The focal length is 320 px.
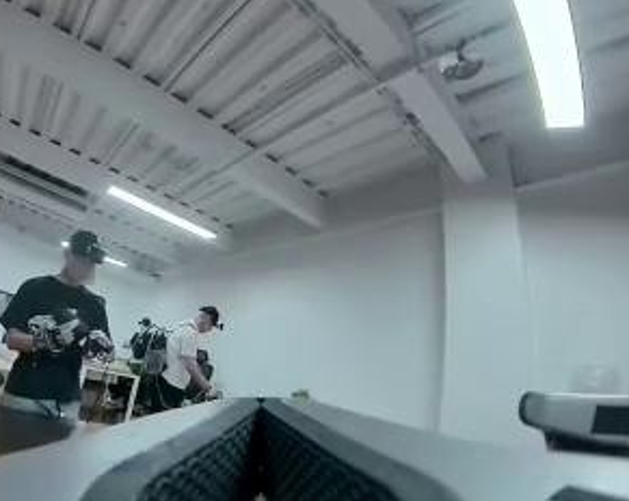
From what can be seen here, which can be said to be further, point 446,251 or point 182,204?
point 182,204

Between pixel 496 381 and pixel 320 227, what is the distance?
2124 mm

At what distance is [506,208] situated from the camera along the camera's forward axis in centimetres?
215.4

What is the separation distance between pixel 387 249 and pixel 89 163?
329.8 cm

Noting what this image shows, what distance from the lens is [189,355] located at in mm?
2444

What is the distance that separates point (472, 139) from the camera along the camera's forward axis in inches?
85.17

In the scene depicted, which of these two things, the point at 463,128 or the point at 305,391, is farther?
the point at 305,391

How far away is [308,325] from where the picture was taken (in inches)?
125.70

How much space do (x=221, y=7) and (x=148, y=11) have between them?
47.5 cm

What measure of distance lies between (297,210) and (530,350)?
2.21 meters

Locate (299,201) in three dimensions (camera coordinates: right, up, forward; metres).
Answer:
(-0.139, 0.468, 3.114)

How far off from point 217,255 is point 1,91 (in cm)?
330.2

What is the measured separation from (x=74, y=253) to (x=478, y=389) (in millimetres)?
2371

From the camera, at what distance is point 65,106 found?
2242mm

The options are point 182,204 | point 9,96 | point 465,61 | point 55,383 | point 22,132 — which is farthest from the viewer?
point 182,204

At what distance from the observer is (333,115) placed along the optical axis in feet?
7.75

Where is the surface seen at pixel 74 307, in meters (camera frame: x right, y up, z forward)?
(-1.077, -0.279, 1.227)

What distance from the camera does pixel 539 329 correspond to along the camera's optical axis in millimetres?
1970

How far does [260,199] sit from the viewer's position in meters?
3.64

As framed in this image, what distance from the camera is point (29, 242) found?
160.65 inches

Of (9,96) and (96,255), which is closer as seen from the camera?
(96,255)

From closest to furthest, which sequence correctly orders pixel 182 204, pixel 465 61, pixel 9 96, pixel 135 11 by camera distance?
pixel 465 61
pixel 135 11
pixel 9 96
pixel 182 204

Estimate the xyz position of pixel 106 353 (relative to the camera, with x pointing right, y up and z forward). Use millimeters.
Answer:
(-810, -426, 1107)
